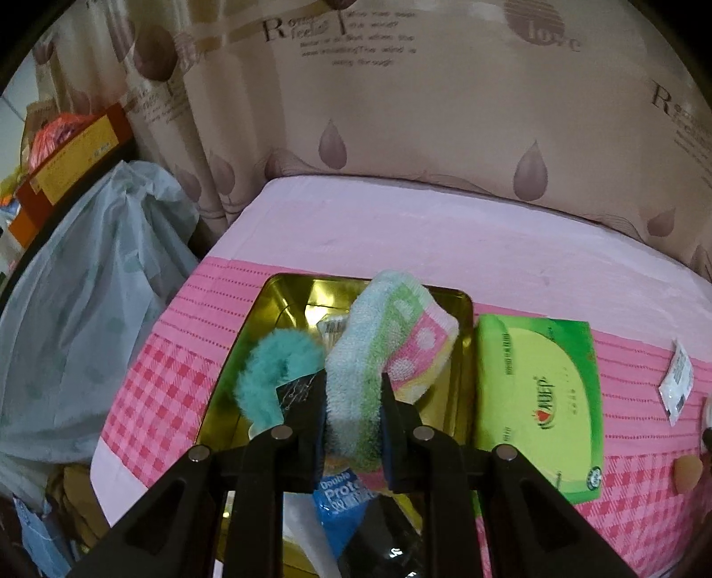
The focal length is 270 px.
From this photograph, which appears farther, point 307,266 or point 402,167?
point 402,167

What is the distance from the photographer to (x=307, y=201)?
391 mm

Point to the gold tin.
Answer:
(462, 356)

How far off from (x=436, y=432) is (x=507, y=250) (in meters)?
0.280

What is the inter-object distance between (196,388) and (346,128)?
399mm

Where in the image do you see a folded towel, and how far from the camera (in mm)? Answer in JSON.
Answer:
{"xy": [378, 338], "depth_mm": 126}

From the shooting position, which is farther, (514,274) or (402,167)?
(402,167)

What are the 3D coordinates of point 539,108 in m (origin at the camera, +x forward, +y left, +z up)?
(0.215, -0.240, 0.251)

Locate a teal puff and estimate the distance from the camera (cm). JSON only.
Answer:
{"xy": [272, 374], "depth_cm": 20.4}

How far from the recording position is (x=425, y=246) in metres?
0.301

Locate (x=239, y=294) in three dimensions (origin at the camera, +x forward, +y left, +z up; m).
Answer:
(0.299, 0.129, 0.014)

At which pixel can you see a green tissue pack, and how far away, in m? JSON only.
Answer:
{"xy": [538, 400], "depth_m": 0.126}

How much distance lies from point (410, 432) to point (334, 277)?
16.6 cm

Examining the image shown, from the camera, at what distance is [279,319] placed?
0.250 m

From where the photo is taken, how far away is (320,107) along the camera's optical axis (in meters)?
0.333

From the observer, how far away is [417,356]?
0.486 feet

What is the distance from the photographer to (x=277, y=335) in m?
0.224

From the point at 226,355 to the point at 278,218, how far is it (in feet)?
0.715

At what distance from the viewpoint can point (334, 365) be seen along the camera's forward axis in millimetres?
114

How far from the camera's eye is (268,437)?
0.073m

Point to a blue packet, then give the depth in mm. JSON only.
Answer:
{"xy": [343, 503], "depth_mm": 116}

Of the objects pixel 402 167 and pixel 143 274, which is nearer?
pixel 402 167
